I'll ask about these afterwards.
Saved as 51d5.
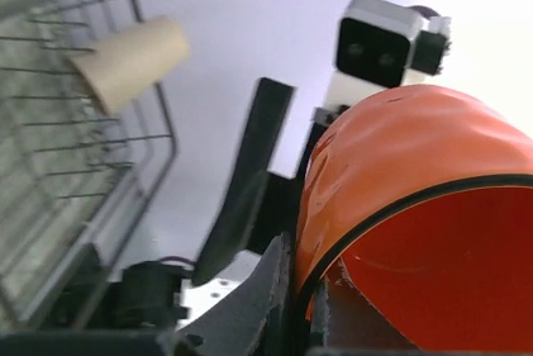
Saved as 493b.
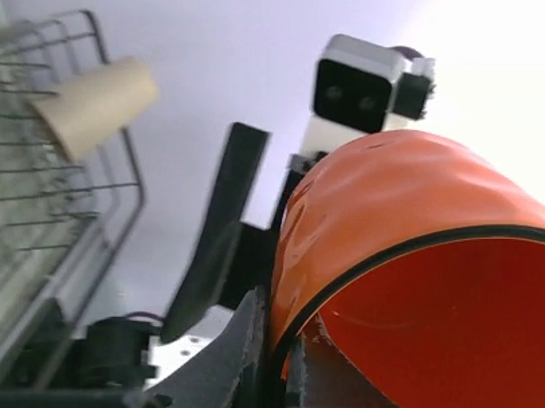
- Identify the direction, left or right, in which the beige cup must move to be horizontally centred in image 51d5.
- right
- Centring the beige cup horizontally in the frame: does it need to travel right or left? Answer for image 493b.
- right
